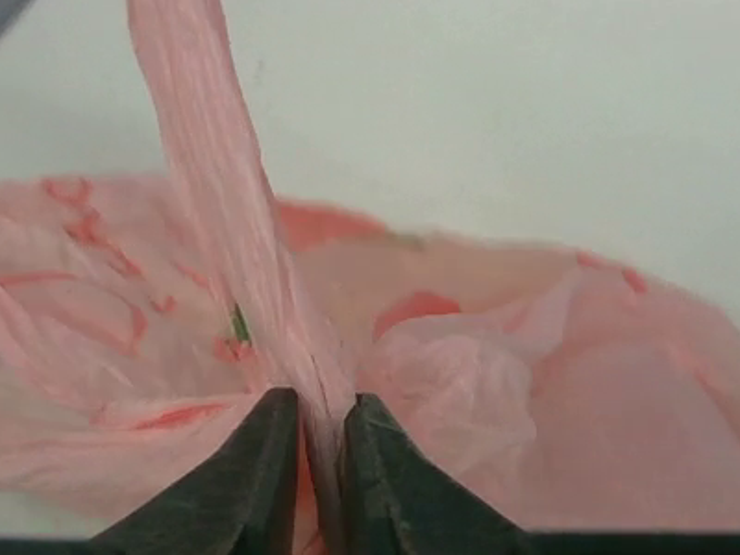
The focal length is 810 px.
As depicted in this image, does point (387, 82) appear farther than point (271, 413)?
Yes

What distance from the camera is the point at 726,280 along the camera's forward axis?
0.399 meters

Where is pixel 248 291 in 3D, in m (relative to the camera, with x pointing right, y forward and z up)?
(-0.022, 0.143, -0.003)

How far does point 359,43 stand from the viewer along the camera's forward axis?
19.76 inches

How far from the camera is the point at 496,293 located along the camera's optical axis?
0.407m

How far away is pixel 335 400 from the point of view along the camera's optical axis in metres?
0.134

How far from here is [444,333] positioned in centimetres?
38.2

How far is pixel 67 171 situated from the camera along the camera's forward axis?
0.512 meters

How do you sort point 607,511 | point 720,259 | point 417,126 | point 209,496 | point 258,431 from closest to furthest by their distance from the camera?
point 209,496
point 258,431
point 607,511
point 720,259
point 417,126

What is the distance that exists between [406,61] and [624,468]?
26.8 cm

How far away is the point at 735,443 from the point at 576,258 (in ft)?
0.380

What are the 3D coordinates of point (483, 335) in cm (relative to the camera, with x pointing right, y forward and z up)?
(5.3, 37.9, -2.8)

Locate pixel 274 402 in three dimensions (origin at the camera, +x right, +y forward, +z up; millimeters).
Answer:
(-16, 131, -21)

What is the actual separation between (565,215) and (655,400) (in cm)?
11.1

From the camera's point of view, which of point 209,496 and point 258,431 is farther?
point 258,431

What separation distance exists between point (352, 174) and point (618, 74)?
158 millimetres

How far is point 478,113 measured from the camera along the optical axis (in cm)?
46.4

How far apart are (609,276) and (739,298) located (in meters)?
0.061

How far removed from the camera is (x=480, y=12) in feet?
1.612

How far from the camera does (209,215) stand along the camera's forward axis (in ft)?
0.516

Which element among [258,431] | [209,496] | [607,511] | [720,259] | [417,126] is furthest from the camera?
[417,126]

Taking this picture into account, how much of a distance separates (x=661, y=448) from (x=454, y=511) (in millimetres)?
297

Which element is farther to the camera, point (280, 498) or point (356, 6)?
point (356, 6)
